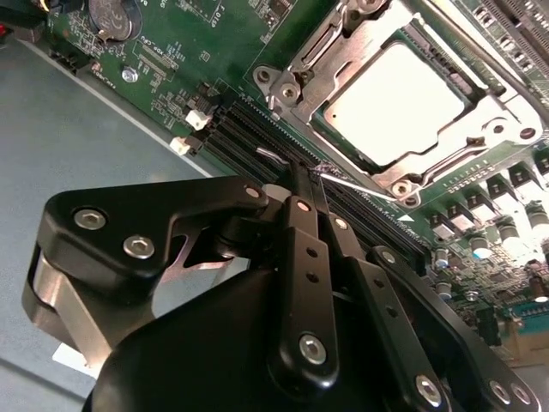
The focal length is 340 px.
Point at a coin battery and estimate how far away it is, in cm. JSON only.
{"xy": [112, 13], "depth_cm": 14.2}
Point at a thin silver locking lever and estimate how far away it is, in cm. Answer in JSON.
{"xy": [346, 183], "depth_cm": 17.0}
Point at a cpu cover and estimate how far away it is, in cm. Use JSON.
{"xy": [485, 116], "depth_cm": 12.7}
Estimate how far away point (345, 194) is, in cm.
17.7
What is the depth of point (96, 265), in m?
0.067
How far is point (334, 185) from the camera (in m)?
0.177
